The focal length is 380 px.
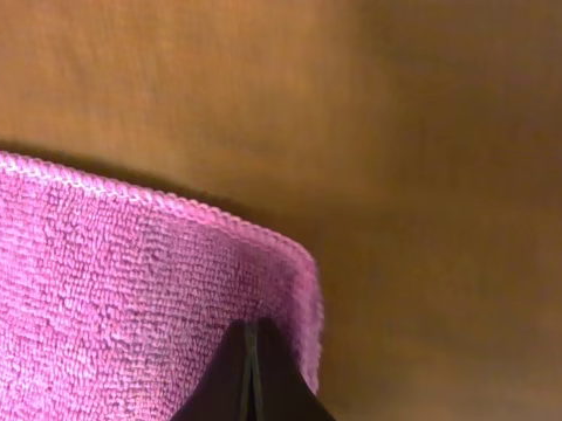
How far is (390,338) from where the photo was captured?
105mm

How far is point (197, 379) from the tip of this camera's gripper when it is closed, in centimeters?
1.6

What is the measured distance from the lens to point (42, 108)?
0.095 meters

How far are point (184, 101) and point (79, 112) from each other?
28mm

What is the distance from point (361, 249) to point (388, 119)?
0.036 meters

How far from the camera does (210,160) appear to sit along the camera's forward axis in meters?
0.100

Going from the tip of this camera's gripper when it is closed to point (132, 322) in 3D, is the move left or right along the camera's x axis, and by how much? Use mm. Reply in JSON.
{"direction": "left", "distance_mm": 29}

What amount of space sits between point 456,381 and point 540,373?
2.3 cm

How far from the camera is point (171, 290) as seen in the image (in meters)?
0.097

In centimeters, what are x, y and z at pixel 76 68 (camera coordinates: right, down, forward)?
(-5.5, -3.9, 9.8)

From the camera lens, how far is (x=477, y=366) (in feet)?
0.352

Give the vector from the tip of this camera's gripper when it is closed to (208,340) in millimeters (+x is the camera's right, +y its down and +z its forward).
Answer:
(-10, 0, 3)

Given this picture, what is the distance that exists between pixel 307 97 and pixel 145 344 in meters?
0.079

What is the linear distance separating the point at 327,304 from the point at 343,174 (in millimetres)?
35

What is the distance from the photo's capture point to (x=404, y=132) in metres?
0.107

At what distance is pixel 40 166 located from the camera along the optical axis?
3.64 inches

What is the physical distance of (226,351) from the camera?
76 millimetres

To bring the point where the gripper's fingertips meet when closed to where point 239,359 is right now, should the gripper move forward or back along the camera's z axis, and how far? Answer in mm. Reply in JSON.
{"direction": "back", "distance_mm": 22}

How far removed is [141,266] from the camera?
0.096m

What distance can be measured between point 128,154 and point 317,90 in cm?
5.4

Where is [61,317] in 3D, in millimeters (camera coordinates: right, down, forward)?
(-56, 28, 92)

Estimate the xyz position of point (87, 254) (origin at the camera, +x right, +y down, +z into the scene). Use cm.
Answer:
(-5.0, 1.1, 9.4)
